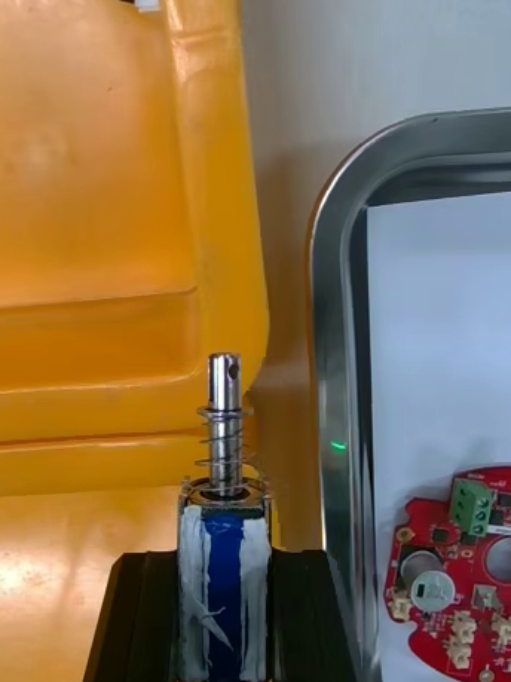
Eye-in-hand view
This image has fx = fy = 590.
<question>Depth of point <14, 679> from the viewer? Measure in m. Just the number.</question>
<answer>0.261</answer>
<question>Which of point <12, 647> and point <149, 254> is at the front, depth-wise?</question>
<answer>point <149, 254></answer>
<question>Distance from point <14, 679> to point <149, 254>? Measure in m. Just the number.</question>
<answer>0.201</answer>
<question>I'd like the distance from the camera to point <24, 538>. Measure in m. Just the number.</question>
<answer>0.238</answer>
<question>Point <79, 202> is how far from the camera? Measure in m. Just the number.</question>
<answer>0.195</answer>
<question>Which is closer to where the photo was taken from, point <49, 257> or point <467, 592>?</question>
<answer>point <49, 257></answer>
